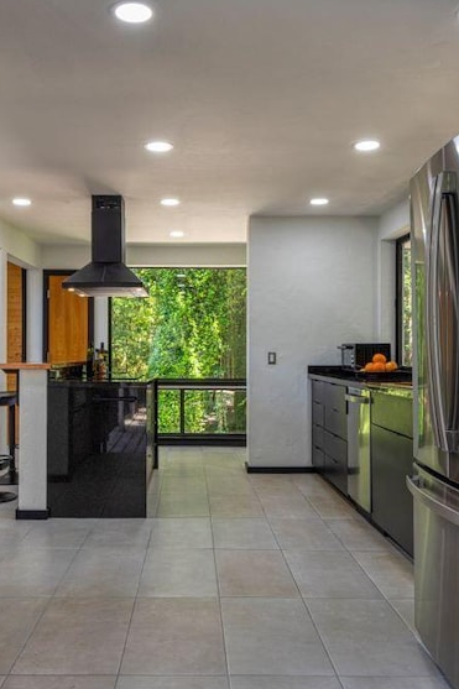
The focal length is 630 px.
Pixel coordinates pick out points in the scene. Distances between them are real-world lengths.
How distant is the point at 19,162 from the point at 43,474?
2227 mm

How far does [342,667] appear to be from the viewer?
7.75ft

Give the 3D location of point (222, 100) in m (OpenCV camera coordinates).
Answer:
(-0.05, -1.29, 3.34)

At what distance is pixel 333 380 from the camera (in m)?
5.43

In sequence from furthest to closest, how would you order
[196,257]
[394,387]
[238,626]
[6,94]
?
[196,257]
[394,387]
[6,94]
[238,626]

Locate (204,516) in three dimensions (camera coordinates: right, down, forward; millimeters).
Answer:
(-188, 1257, 4622)

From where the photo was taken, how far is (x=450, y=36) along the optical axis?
276 centimetres

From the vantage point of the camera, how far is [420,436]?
2.48 metres

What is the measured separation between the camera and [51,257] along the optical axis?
8.13m

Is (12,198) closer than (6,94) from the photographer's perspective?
No

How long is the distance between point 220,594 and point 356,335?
12.7 feet

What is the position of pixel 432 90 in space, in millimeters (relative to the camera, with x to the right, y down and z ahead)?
(1025, -1294, 3334)

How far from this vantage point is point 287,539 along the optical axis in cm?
404

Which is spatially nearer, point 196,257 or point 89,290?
point 89,290

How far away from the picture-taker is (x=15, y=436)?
7.32 m

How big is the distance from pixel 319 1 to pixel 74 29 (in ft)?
3.21

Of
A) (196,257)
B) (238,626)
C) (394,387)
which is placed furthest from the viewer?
(196,257)

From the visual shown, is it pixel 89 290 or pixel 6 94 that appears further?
pixel 89 290

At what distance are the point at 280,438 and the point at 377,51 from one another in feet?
13.8

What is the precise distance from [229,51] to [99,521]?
10.4 ft

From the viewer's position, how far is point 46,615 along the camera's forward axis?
275 cm

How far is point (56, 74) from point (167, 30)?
2.24 ft

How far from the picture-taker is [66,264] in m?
8.18
